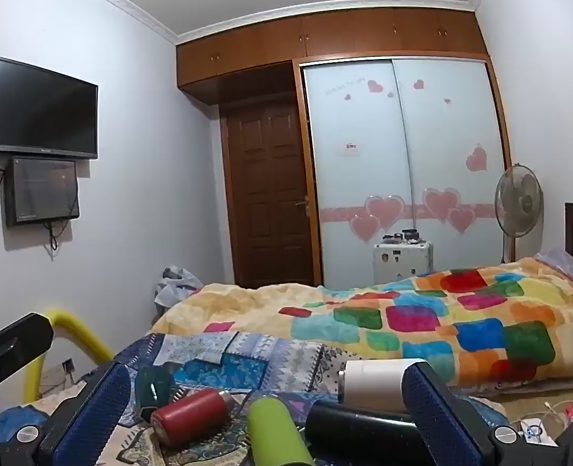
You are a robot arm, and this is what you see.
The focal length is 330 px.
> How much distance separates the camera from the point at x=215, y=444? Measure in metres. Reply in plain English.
In camera coordinates, the point at x=215, y=444 has a depth of 0.4 m.
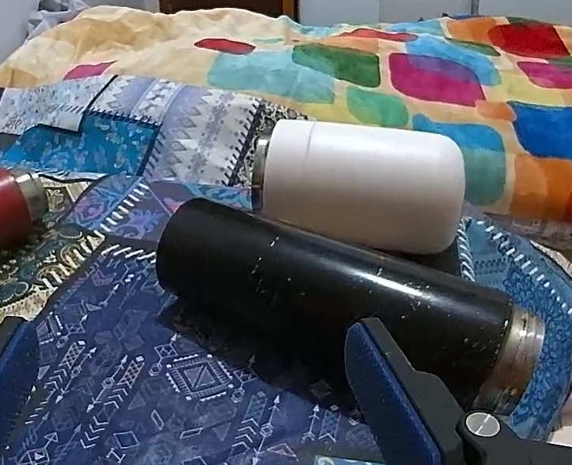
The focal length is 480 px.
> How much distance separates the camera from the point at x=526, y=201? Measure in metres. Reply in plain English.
In camera coordinates, the point at x=526, y=201 has a depth of 0.6 m.
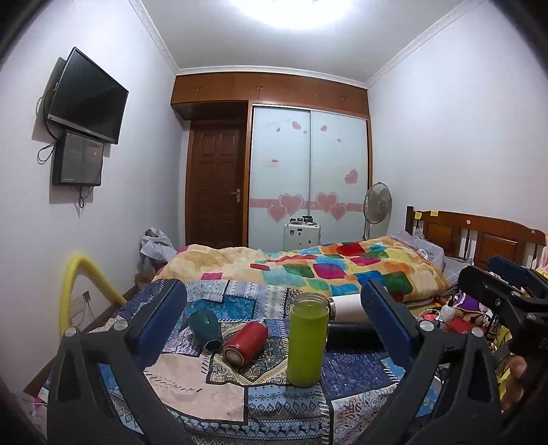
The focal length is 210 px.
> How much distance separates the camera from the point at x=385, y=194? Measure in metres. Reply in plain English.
In camera coordinates, the point at x=385, y=194 has a depth of 2.0 m.
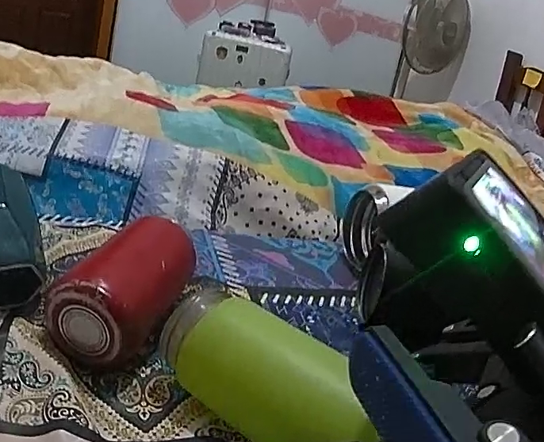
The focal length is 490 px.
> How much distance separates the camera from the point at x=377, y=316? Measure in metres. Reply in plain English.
In camera coordinates, the point at x=377, y=316 has a depth of 0.4 m.
